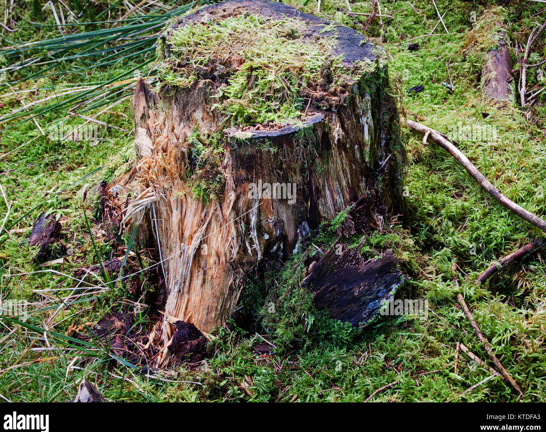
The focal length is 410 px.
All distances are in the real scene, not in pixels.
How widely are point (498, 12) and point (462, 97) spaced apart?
3.30 feet

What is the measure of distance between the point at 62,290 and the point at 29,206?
100 centimetres

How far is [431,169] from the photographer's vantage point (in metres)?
3.06

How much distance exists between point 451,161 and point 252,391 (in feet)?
6.97

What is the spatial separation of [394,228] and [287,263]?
702 millimetres

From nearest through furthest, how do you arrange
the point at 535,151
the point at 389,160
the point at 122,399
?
the point at 122,399 < the point at 389,160 < the point at 535,151

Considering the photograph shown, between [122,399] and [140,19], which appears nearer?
[122,399]

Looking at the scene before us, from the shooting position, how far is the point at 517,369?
2.05 meters

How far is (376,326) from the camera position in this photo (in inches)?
89.3

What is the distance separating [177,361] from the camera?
86.3 inches

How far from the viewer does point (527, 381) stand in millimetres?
2007

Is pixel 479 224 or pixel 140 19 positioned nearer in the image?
pixel 479 224

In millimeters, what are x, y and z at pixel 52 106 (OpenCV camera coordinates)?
(-1854, -923, 3447)

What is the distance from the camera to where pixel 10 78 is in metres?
4.26

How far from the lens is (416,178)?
117 inches

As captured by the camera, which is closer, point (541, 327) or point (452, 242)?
point (541, 327)

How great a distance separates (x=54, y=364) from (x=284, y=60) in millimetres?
2040

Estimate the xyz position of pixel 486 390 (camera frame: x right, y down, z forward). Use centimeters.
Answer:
(102, 84, 198)

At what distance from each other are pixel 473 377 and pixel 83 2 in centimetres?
524

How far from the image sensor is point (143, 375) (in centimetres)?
213

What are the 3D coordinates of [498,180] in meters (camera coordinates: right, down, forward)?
(1.57, -0.25, 2.86)

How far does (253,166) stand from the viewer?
2.02 meters

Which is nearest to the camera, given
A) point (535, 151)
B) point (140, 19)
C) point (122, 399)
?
point (122, 399)
